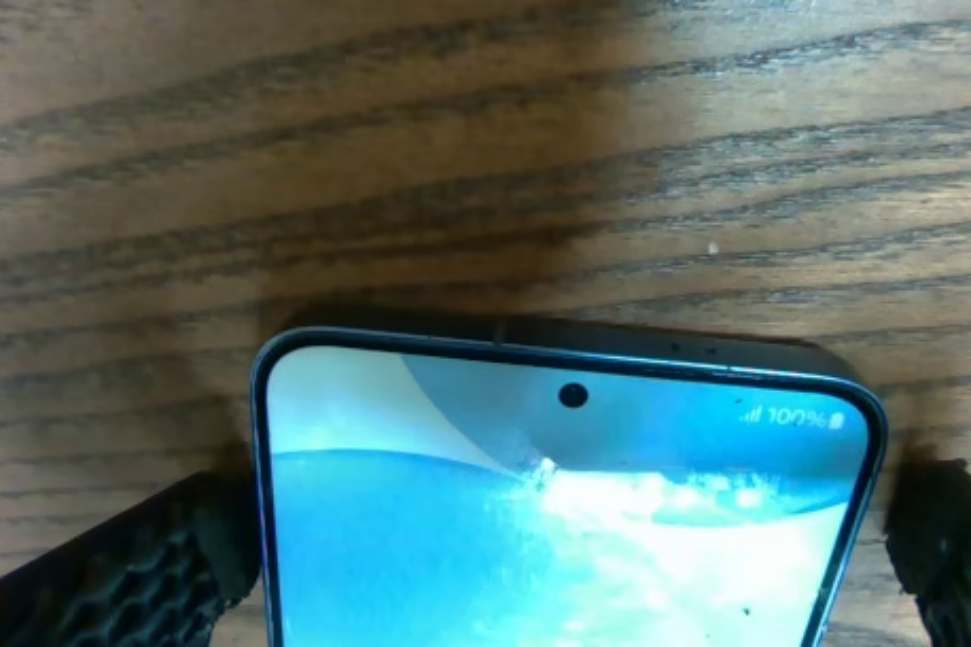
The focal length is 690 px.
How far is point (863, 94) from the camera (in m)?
0.07
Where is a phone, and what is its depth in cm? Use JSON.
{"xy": [552, 484], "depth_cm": 8.8}
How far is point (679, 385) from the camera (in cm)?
8.3
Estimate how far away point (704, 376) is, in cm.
8.3
